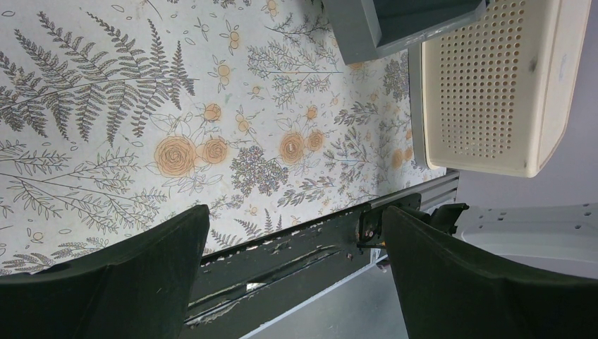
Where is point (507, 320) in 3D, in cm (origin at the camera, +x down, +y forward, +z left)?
(3.0, 6.2, -4.3)

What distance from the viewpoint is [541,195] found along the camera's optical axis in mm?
661

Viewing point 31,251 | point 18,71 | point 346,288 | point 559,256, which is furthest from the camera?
point 346,288

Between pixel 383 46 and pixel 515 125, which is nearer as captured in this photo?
pixel 383 46

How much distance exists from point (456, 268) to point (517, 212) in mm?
394

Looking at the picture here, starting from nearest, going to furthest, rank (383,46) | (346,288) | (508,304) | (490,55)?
1. (508,304)
2. (383,46)
3. (490,55)
4. (346,288)

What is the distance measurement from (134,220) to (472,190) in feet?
2.524

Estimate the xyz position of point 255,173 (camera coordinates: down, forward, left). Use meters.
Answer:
(0.000, 0.358, 0.053)

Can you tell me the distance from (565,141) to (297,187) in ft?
1.933

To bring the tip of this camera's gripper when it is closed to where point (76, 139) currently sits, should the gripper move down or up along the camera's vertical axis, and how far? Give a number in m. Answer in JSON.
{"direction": "up", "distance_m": 0.045}

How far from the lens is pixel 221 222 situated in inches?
13.43

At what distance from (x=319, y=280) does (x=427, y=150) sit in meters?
0.332

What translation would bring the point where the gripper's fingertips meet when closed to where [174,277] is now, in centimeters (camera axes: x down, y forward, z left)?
(1.9, -4.0, 4.3)

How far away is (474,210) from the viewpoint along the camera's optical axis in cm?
45.0

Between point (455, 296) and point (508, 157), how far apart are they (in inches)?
20.50

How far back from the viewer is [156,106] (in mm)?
271

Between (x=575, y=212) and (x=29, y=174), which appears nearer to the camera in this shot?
(x=29, y=174)

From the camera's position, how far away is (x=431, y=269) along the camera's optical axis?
96 millimetres

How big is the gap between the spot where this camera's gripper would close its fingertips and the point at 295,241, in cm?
28.5

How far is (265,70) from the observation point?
340 millimetres

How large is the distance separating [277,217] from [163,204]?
147mm

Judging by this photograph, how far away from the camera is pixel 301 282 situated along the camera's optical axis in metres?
0.445

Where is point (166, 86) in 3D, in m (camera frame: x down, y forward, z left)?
(-0.079, 0.274, 0.122)

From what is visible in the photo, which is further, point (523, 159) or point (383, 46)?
point (523, 159)

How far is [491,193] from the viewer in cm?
73.7

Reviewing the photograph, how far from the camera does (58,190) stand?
236 mm

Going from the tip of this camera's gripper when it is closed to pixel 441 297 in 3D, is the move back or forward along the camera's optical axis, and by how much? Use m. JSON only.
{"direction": "back", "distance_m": 0.060}
